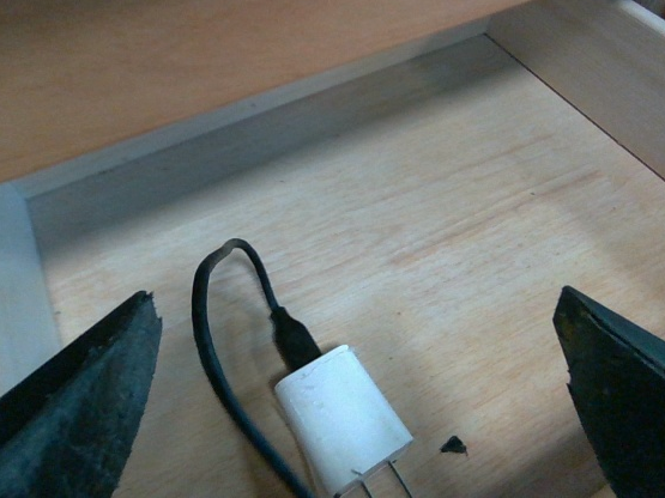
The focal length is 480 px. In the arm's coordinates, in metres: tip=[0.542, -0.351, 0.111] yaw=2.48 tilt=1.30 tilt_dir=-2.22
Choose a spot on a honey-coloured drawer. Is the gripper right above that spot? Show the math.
Honey-coloured drawer: at (422, 189)
Spot straight below the gripper: (330, 469)
Error right in the image ≈ 0.061 m
Error up in the image ≈ 0.160 m
Image right, in the arm's axes = (cos(yaw), sin(yaw)) = (cos(2.48), sin(2.48)) = (-0.789, 0.614)
Image up, in the arm's axes = (-sin(yaw), cos(yaw)) = (-0.614, -0.789)
Move = error right * image right + error up * image up = 0.061 * (-0.789, 0.614) + 0.160 * (-0.614, -0.789) = (-0.146, -0.089) m
Goal = tip + move = (0.542, -0.351) + (-0.146, -0.089) = (0.396, -0.440) m
Distance to move = sqrt((-0.146)^2 + (-0.089)^2) = 0.171 m
Lined up (within 0.02 m)? 0.171 >= 0.02, so no
